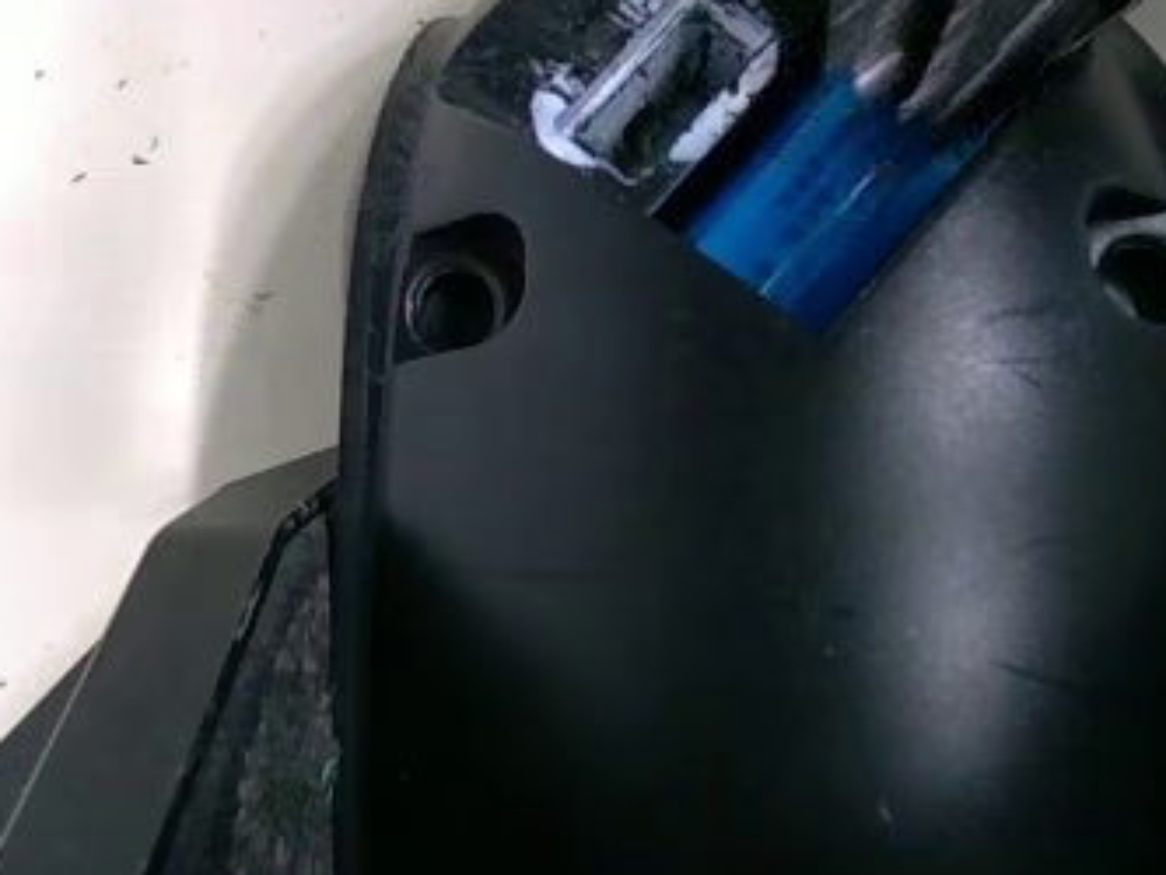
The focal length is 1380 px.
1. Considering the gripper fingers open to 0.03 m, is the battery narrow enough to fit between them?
yes
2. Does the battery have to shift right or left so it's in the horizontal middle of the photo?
left
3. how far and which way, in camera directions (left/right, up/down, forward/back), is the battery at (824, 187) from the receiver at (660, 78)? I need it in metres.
right 0.010 m, down 0.007 m, back 0.003 m
